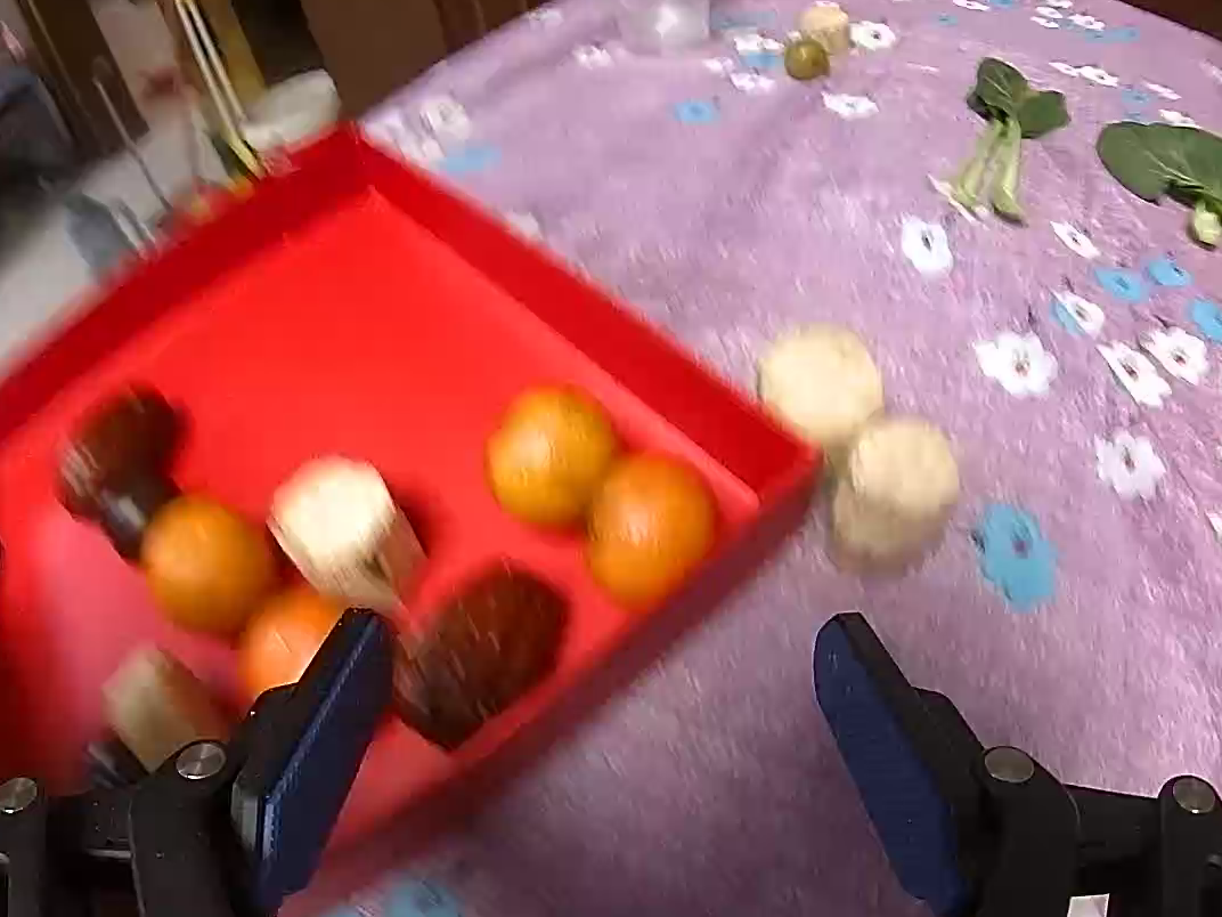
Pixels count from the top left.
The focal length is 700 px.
| distance from the orange at column 652, row 524 to the red tray at column 360, row 313 | 0.15 m. |
| the orange at column 652, row 524 grip opening | 0.03 m. |
